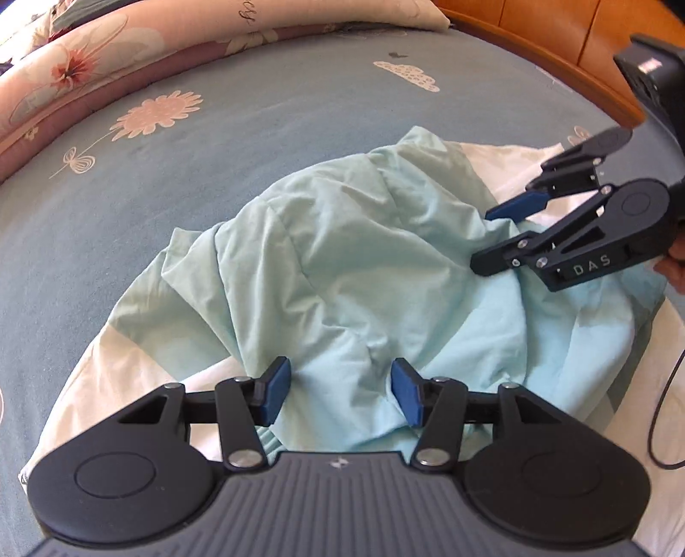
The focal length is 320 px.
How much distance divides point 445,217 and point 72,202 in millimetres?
389

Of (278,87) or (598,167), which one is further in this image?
(278,87)

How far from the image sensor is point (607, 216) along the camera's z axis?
11.7 centimetres

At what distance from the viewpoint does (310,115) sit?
0.340 m

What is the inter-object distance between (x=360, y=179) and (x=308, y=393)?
139 mm

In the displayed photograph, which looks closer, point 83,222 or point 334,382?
point 334,382

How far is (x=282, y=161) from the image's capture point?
0.291m

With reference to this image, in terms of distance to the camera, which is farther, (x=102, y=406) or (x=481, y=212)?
(x=481, y=212)

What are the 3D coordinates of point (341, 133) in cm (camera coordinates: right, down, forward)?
(0.2, -17.0, 31.8)

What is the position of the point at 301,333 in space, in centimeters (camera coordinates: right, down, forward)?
(-2.0, 2.2, 16.5)

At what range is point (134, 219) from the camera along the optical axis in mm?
248

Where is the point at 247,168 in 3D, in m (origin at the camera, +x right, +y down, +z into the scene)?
(-0.089, -0.119, 0.285)

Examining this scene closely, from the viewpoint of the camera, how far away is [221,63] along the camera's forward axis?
1.538 feet

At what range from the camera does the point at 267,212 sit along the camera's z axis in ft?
0.585

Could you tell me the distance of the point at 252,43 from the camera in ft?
1.654

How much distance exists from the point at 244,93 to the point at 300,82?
0.084 meters

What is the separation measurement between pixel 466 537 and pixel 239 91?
510 mm

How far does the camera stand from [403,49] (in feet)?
1.666

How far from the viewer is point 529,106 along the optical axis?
0.416 m

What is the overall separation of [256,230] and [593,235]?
0.597ft

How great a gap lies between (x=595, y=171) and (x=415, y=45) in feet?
1.998

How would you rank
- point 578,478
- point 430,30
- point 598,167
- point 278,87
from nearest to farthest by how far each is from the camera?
1. point 578,478
2. point 598,167
3. point 278,87
4. point 430,30

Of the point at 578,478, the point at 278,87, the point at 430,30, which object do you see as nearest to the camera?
the point at 578,478
